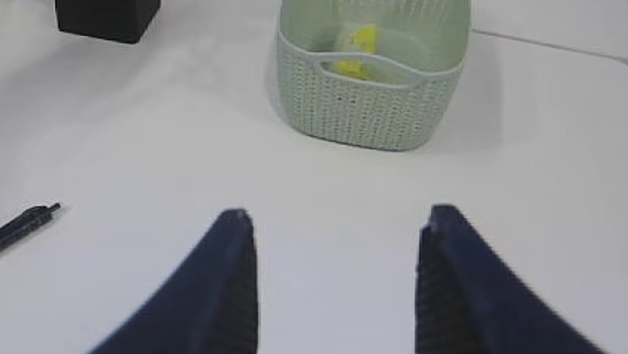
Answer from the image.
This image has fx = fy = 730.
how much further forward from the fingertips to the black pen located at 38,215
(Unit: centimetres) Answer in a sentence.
Ignoring sideways offset, the black pen located at 38,215 is ahead of the fingertips along the approach axis by 31.8 centimetres.
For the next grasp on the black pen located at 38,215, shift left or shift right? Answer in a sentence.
With the gripper as reference, the black pen located at 38,215 sits to the left.
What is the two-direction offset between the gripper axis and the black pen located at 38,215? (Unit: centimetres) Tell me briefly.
Go 19.4 centimetres left and 21.9 centimetres down.
